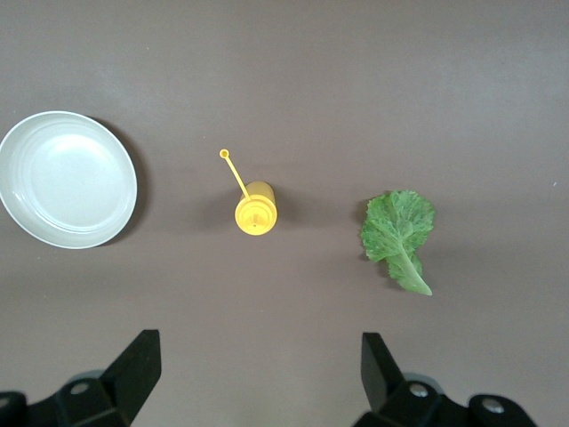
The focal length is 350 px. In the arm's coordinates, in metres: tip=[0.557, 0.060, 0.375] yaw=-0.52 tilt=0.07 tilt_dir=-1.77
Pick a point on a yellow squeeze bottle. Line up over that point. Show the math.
Yellow squeeze bottle: pixel (255, 211)
Where the gripper would land: (270, 230)
Gap right in the picture ≈ -0.016 m
Gap up in the picture ≈ 0.023 m
Picture right, in the arm's axes = (cos(yaw), sin(yaw)) = (cos(-0.52), sin(-0.52)) = (0.868, -0.497)
Picture up, in the arm's axes = (-sin(yaw), cos(yaw)) = (0.497, 0.868)
Move = gap right × picture right + gap up × picture up = -0.016 × (0.868, -0.497) + 0.023 × (0.497, 0.868) = (-0.002, 0.028) m
Target = tip + move = (0.557, 0.060) + (-0.002, 0.028) = (0.555, 0.088) m
Distance to move = √((-0.002)² + 0.028²) = 0.028 m
Already lined up (within 0.02 m)? 0.028 ≥ 0.02, so no
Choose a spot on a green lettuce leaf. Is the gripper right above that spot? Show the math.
Green lettuce leaf: pixel (397, 224)
Where the gripper would land: (270, 230)
Gap right in the picture ≈ 0.192 m
Gap up in the picture ≈ -0.023 m
Picture right, in the arm's axes = (cos(yaw), sin(yaw)) = (cos(-0.52), sin(-0.52)) = (0.868, -0.497)
Picture up, in the arm's axes = (-sin(yaw), cos(yaw)) = (0.497, 0.868)
Move = gap right × picture right + gap up × picture up = 0.192 × (0.868, -0.497) + (-0.023) × (0.497, 0.868) = (0.155, -0.115) m
Target = tip + move = (0.557, 0.060) + (0.155, -0.115) = (0.712, -0.055) m
Distance to move = √(0.155² + (-0.115)²) = 0.193 m
Lined up (within 0.02 m)? 0.193 ≥ 0.02, so no
